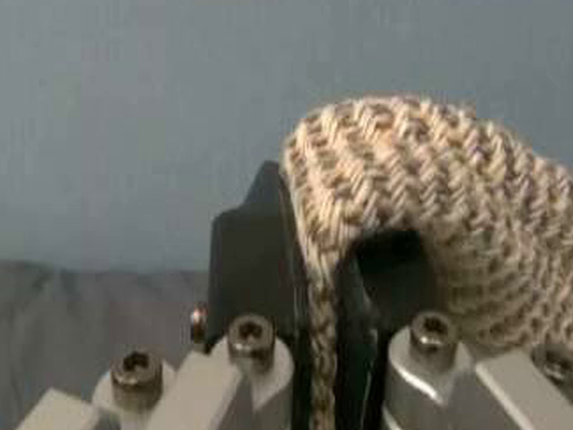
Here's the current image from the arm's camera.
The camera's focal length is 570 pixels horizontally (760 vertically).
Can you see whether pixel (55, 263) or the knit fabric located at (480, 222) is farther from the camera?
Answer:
pixel (55, 263)
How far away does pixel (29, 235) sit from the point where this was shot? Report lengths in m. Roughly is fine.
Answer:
0.55 m
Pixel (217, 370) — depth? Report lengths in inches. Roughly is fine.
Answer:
3 in
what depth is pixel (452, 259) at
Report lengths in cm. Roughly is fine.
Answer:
12 cm
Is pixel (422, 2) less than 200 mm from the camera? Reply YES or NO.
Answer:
NO
